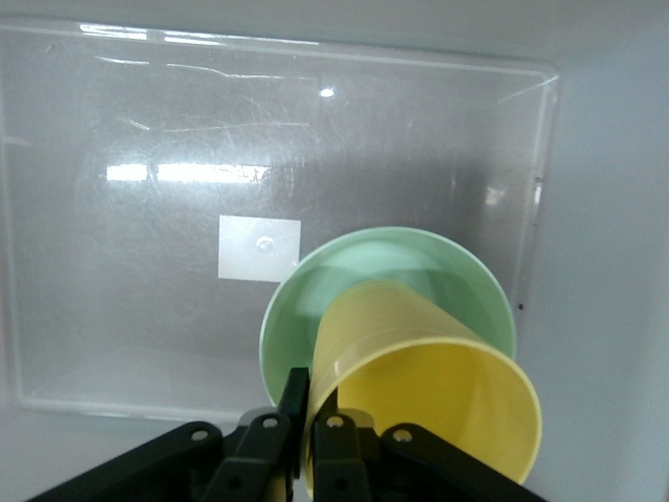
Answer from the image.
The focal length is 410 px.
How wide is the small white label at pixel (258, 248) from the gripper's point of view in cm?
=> ~4.4 cm
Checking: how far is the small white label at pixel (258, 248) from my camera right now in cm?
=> ~22.5 cm
